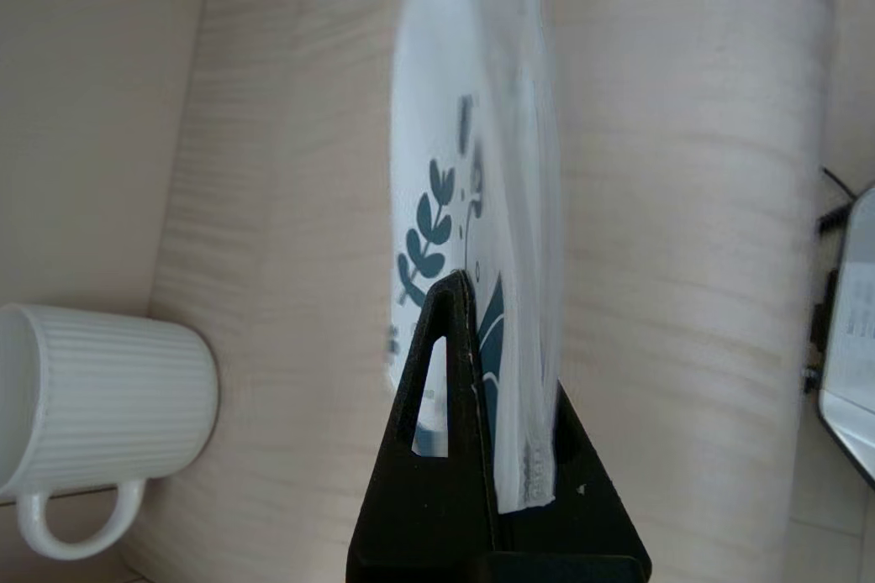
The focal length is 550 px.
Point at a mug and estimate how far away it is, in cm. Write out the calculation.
Position in the image: (81, 404)
Endpoints: (68, 560), (99, 312)
Apparent span = sqrt((99 - 68)^2 + (560 - 312)^2) = 250 px
True span ≈ 12.5 cm
Distance from the camera = focal length * true span / apparent span = 550 * 12.5 / 250 = 27.5 cm
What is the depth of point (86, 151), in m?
0.332
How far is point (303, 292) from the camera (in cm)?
29.3
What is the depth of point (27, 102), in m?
0.305
